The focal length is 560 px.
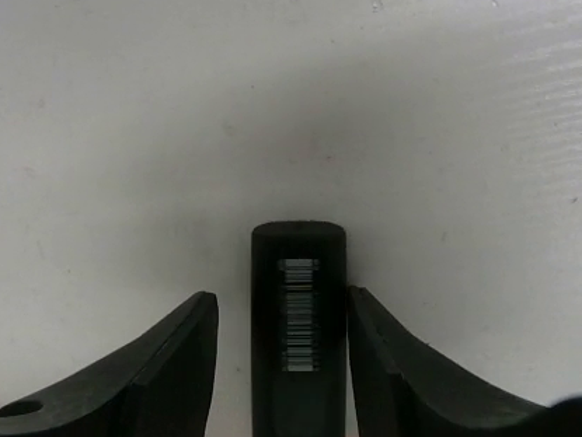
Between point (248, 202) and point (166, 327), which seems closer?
point (166, 327)

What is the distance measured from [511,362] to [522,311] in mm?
16

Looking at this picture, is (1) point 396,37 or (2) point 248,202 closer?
(1) point 396,37

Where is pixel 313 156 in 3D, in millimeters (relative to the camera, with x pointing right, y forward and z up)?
(6, 142, 16)

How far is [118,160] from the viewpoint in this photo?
0.519 feet

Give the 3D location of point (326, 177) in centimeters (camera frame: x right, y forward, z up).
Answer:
(0.9, 14.3, 1.1)

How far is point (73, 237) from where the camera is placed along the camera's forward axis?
0.563 feet

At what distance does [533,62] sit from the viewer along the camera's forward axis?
0.398 feet

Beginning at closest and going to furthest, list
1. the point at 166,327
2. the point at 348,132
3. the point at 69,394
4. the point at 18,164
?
1. the point at 69,394
2. the point at 166,327
3. the point at 348,132
4. the point at 18,164

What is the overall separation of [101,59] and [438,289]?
0.11 m

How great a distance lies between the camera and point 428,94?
13.0 cm

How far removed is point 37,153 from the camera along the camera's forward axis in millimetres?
165

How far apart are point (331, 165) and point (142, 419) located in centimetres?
8.3

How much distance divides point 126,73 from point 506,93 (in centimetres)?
9.6

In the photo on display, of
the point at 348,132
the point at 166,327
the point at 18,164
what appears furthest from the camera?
the point at 18,164

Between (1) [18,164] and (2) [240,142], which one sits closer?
(2) [240,142]

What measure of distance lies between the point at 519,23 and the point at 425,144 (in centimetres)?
3.3

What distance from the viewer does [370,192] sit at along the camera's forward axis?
142 mm

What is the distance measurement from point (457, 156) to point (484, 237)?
22 millimetres

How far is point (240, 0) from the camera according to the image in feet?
0.44

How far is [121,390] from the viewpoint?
0.08 metres

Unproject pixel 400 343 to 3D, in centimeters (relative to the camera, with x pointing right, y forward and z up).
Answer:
(2.0, 10.1, -2.3)

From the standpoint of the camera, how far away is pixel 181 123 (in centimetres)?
14.9
